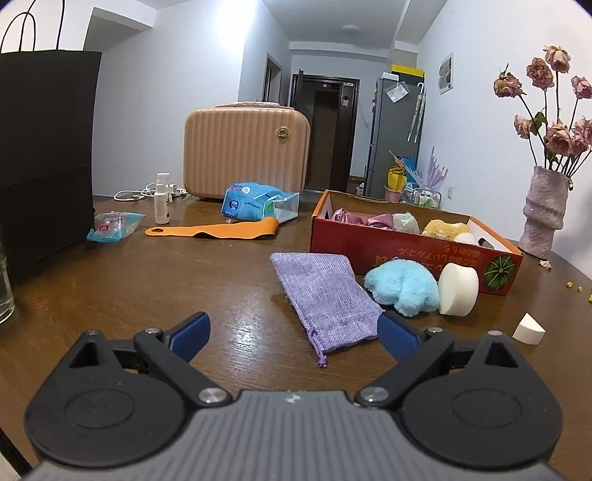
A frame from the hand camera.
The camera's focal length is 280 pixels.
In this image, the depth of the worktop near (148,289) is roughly 0.28 metres.
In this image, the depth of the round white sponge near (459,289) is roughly 0.26 metres.
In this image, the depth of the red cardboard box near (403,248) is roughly 0.34 metres.
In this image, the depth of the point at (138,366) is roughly 0.08 metres.
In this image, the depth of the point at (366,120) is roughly 4.26 metres.
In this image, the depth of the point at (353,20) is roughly 2.73 metres.
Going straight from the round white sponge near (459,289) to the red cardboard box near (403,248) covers 0.10 metres.
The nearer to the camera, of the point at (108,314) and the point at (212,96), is the point at (108,314).
